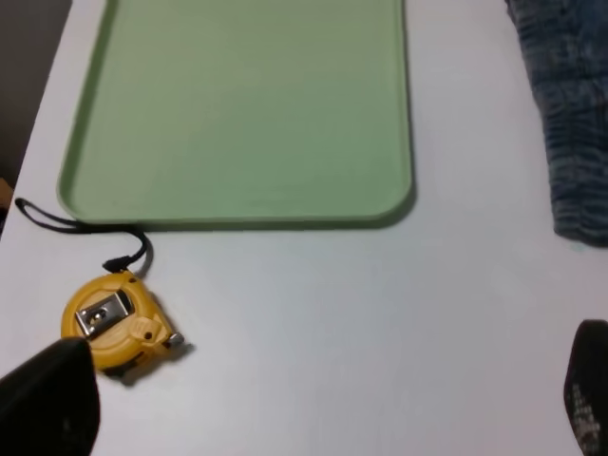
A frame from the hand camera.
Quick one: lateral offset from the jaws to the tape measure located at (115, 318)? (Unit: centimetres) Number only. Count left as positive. 12.5
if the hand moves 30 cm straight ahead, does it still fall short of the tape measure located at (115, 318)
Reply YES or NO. NO
